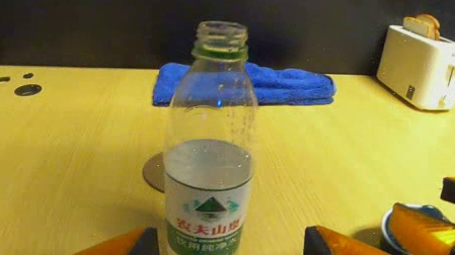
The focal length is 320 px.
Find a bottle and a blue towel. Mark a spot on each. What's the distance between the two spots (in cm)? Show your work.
Bottle: pixel (213, 100), depth ≈ 18.0 cm
Blue towel: pixel (286, 85), depth ≈ 58.8 cm
Offset across the image ≈ 12.1 cm
Depth offset = 58.8 - 18.0 = 40.8 cm
Straight-line distance = sqrt(offset across the image^2 + depth offset^2) = sqrt(12.1^2 + 40.8^2) = 42.6 cm
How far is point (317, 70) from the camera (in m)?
0.721
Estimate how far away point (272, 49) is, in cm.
66.9
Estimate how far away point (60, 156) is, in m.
0.375
